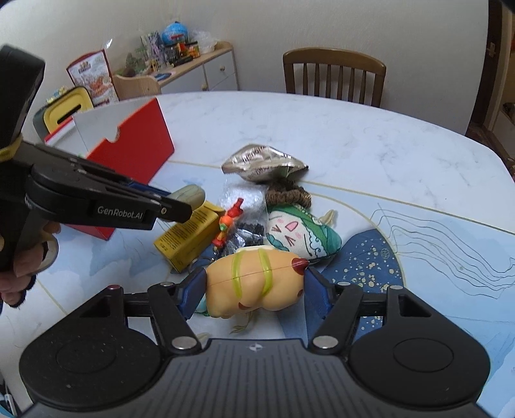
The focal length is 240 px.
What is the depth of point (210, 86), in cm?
94.7
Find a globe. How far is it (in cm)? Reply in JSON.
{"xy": [174, 32], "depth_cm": 89.5}
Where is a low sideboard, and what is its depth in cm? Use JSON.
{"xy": [206, 69], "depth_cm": 88.0}
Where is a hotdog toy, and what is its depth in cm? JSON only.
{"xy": [254, 283], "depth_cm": 13.3}
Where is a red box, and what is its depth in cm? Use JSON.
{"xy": [135, 138], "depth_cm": 30.6}
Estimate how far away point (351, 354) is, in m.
0.050
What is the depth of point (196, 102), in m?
0.555
